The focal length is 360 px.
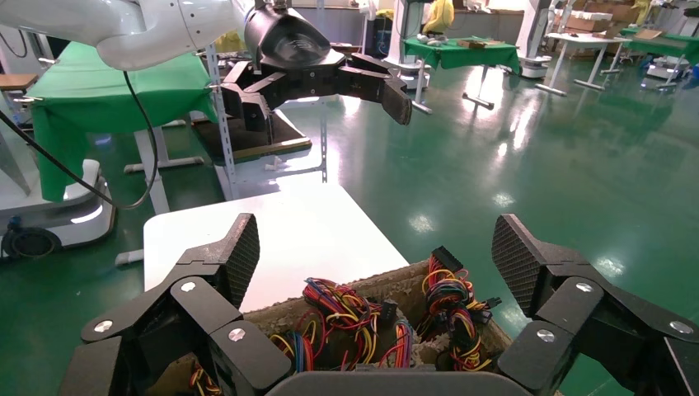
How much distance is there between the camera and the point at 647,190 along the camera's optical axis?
2356mm

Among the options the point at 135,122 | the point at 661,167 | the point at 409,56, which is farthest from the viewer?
the point at 409,56

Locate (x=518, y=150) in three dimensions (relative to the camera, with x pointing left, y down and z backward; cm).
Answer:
(-129.7, -39.8, -278.1)

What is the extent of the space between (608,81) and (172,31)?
5.244m

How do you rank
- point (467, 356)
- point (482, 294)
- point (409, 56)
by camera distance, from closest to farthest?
1. point (467, 356)
2. point (482, 294)
3. point (409, 56)

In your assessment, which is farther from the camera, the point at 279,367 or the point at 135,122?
the point at 135,122

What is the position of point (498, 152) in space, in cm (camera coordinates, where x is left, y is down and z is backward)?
(-112.6, -38.1, -275.6)

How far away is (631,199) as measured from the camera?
2.268 meters

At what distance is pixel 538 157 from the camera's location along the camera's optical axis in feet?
8.874

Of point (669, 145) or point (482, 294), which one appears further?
point (669, 145)

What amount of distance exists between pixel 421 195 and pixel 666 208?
58.80 inches

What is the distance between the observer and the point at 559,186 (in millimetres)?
2368

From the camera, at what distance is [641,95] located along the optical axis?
390.3 centimetres

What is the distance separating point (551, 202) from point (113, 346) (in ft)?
8.240

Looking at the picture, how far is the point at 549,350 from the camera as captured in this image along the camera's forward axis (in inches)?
2.87

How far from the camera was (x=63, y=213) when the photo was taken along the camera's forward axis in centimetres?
174.2

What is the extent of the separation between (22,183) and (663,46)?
592.2cm

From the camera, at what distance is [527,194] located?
2.290m

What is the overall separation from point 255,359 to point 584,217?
8.091ft

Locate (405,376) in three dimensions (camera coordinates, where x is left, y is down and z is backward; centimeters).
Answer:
(-1.0, 3.1, -6.4)

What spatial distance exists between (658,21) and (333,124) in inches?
172.74

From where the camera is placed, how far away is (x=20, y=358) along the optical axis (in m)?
1.349
